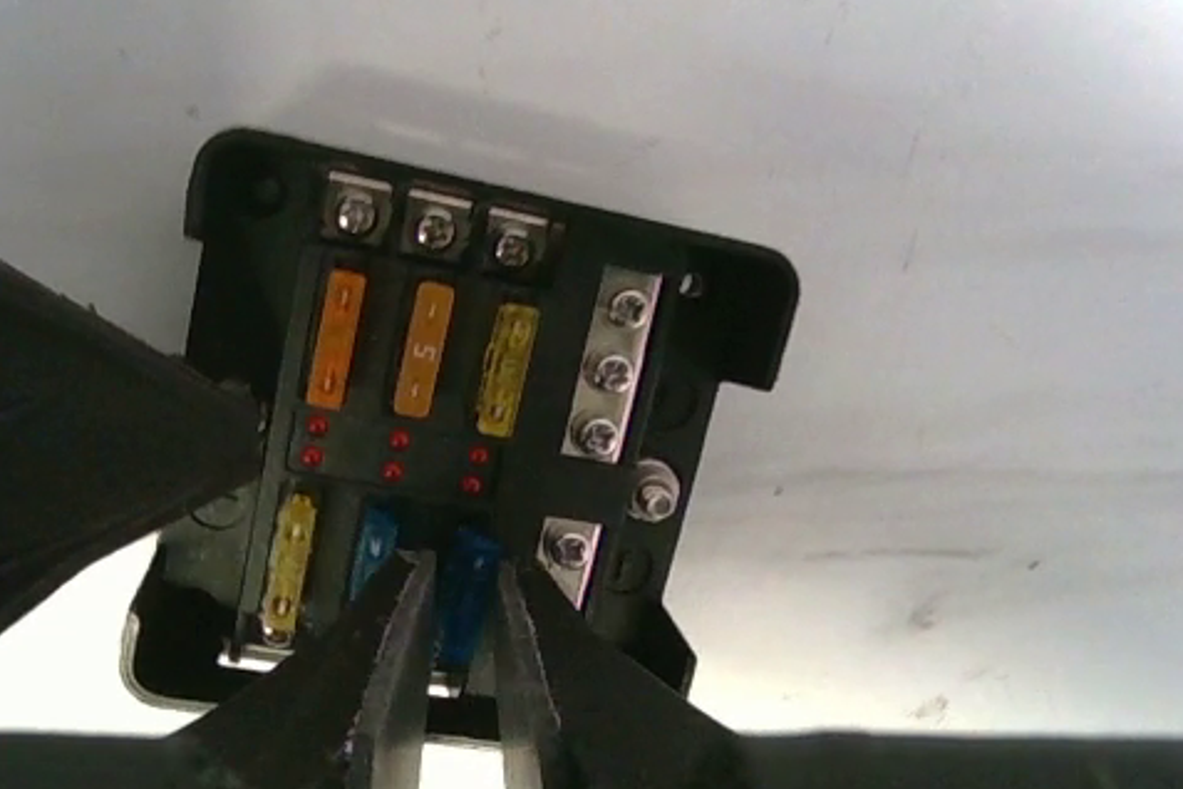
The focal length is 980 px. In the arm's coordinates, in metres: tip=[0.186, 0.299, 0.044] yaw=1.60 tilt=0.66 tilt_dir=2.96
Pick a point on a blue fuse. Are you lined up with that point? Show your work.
Blue fuse: pixel (477, 552)
Going straight down, the gripper lands at: (438, 560)
Gap right in the image: about 0.007 m
Gap up in the image: about 0.002 m
Image right, in the arm's axes = (cos(yaw), sin(yaw)) = (cos(1.60), sin(1.60)) = (-0.029, 1.000)
Image up, in the arm's axes = (-sin(yaw), cos(yaw)) = (-1.000, -0.029)
Move = gap right * image right + gap up * image up = 0.007 * (-0.029, 1.000) + 0.002 * (-1.000, -0.029) = (-0.002, 0.007) m
Goal = tip + move = (0.186, 0.299) + (-0.002, 0.007) = (0.184, 0.306) m
Length of the move = sqrt((-0.002)^2 + 0.007^2) = 0.007 m
Lined up (within 0.02 m)? 0.007 < 0.02, so yes
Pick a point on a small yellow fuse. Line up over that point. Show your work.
Small yellow fuse: pixel (514, 328)
Going straight down, the gripper lands at: (438, 560)
Gap right in the image: about 0.012 m
Gap up in the image: about 0.037 m
Image right, in the arm's axes = (cos(yaw), sin(yaw)) = (cos(1.60), sin(1.60)) = (-0.029, 1.000)
Image up, in the arm's axes = (-sin(yaw), cos(yaw)) = (-1.000, -0.029)
Move = gap right * image right + gap up * image up = 0.012 * (-0.029, 1.000) + 0.037 * (-1.000, -0.029) = (-0.037, 0.011) m
Goal = tip + move = (0.186, 0.299) + (-0.037, 0.011) = (0.149, 0.310) m
Length of the move = sqrt((-0.037)^2 + 0.011^2) = 0.039 m
Lined up before moving (within 0.02 m)? 0.039 >= 0.02, so no
